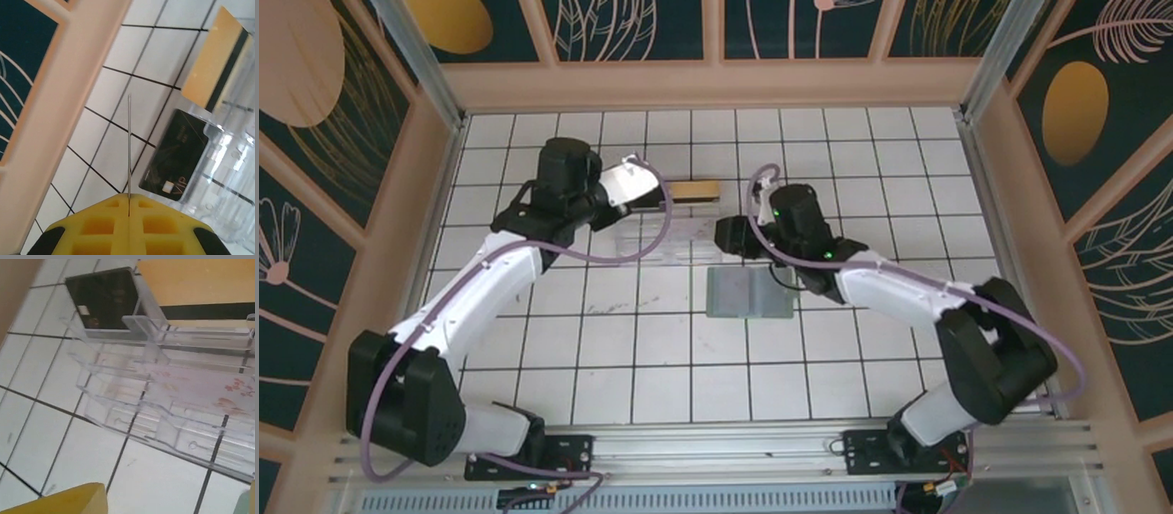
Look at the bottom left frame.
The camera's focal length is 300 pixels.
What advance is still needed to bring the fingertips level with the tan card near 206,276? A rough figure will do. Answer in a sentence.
The fingertips would draw level with the tan card near 206,276 after a forward move of 4 in.

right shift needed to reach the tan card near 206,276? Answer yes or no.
yes

